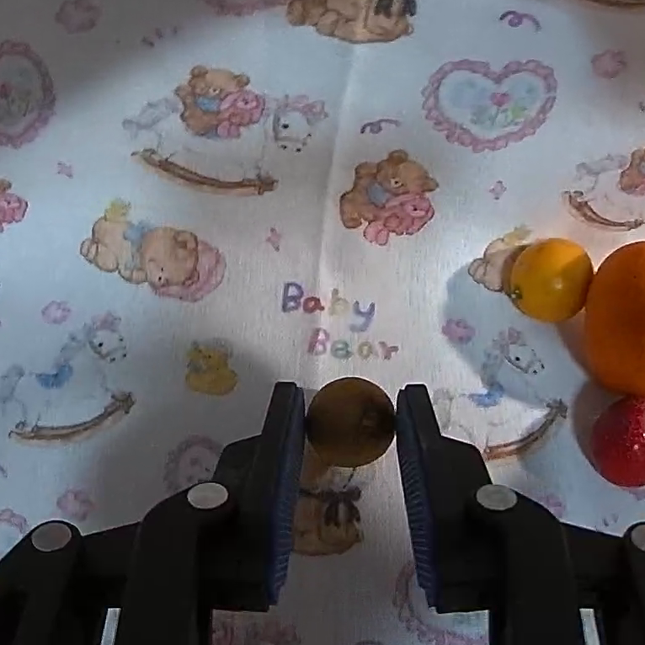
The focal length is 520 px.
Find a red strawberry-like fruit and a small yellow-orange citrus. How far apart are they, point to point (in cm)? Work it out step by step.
Red strawberry-like fruit: pixel (631, 442), depth ≈ 12.1 cm
Small yellow-orange citrus: pixel (551, 280), depth ≈ 15.5 cm
Offset across the image ≈ 4.6 cm
Depth offset = 15.5 − 12.1 = 3.4 cm
Distance = √(offset across the image² + depth offset²) = √(4.6² + 3.4²) = 5.7 cm
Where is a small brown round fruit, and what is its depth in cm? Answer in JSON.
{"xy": [352, 423], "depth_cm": 10.7}
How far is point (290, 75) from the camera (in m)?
0.12
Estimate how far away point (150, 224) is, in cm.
15.6
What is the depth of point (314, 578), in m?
0.11
